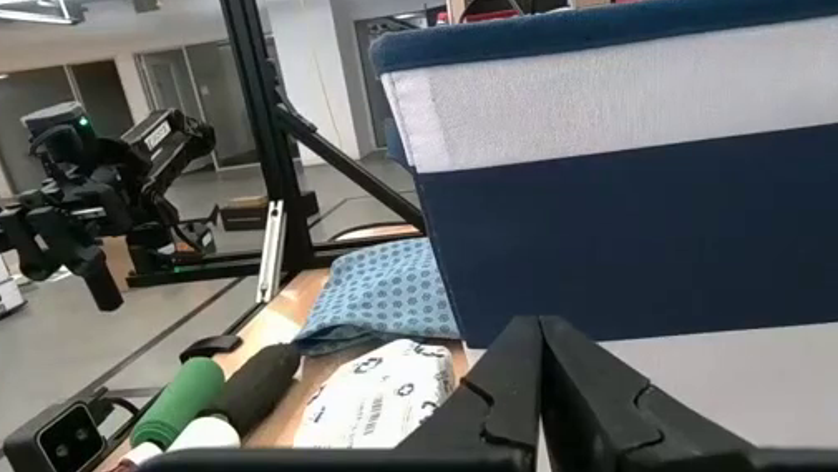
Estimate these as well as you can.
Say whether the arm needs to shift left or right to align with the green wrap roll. left
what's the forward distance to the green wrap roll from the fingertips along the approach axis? 28.3 centimeters
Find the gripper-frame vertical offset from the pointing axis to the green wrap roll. down: 21.1 centimeters
